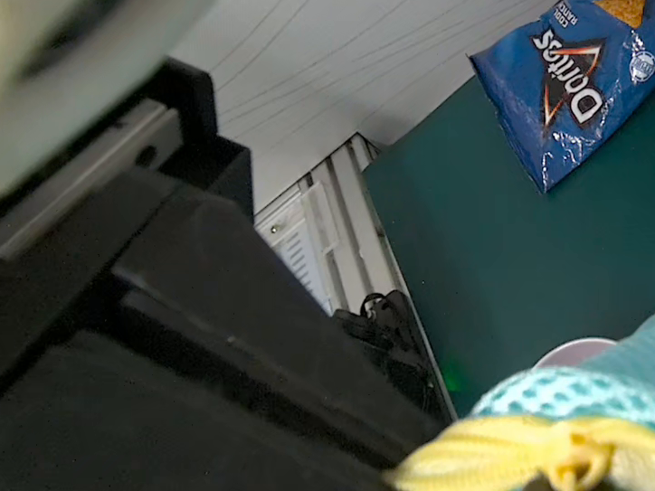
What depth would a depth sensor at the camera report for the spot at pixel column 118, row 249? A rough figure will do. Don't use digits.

eleven centimetres

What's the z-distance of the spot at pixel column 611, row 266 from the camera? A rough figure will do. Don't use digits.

forty-seven centimetres

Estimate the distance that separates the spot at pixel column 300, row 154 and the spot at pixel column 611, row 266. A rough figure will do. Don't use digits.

forty-one centimetres

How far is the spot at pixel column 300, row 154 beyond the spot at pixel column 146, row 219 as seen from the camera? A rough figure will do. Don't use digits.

sixty-five centimetres

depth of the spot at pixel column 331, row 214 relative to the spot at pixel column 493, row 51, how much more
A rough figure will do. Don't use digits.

thirteen centimetres

